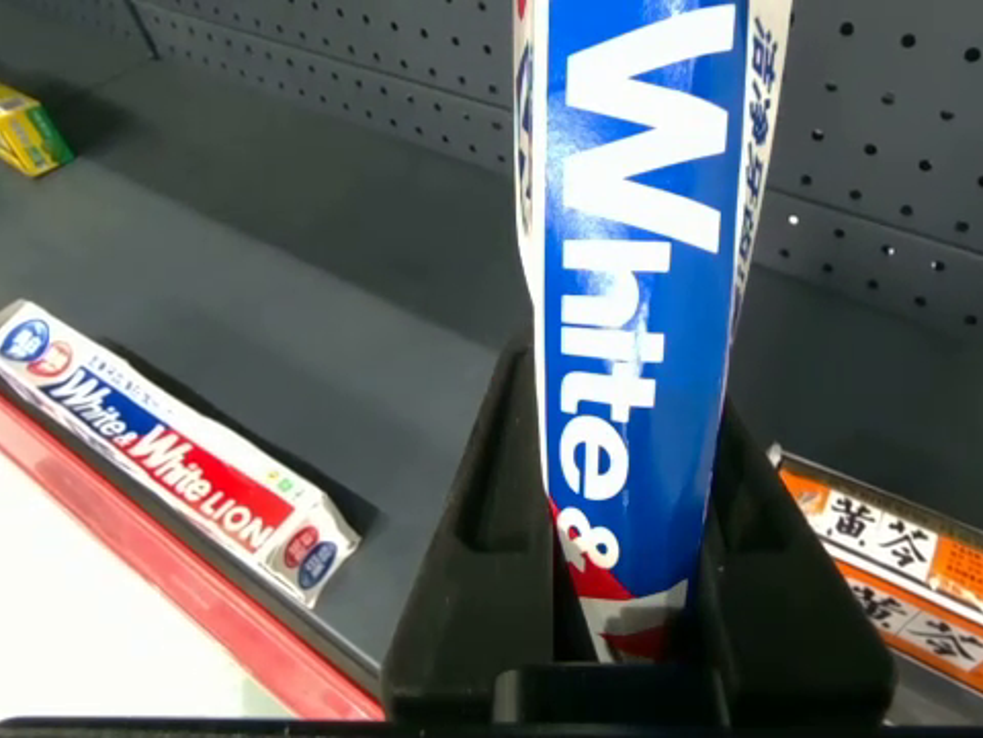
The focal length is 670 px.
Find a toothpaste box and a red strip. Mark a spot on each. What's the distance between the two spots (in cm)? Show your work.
Toothpaste box: pixel (259, 509), depth: about 24.7 cm
Red strip: pixel (300, 677), depth: about 26.9 cm
Offset across the image: about 7.3 cm
Depth offset = 26.9 - 24.7 = 2.2 cm
Distance = sqrt(offset across the image^2 + depth offset^2) = sqrt(7.3^2 + 2.2^2) = 7.6 cm
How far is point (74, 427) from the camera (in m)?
0.301
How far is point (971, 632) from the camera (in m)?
0.207
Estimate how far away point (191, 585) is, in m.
0.295
